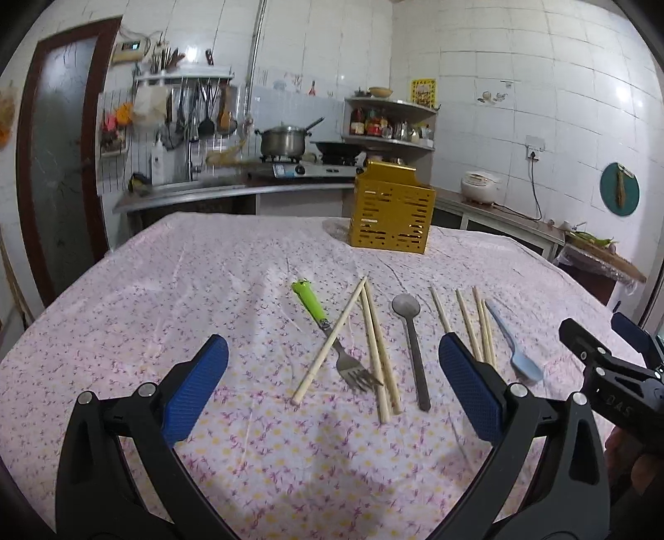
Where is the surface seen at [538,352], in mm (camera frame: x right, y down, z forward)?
(262, 111, 231)

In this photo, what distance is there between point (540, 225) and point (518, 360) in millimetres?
1343

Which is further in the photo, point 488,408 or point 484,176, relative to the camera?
point 484,176

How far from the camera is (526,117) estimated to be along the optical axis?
45.80 inches

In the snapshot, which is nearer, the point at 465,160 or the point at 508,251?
the point at 508,251

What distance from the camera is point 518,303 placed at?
1.111 ft

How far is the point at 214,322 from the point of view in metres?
0.25

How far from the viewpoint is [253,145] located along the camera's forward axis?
1468 mm

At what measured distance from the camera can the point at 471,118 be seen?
149.8cm

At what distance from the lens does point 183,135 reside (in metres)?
1.14

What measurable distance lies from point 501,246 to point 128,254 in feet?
2.86

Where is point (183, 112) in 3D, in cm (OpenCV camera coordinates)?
(-82.8, -85.2, 106.9)

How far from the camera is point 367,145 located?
1.95 metres

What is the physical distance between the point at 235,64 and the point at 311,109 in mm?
662

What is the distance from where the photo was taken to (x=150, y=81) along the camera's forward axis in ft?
2.70

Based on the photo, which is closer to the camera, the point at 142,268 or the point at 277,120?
the point at 142,268

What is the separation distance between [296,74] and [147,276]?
1749 mm
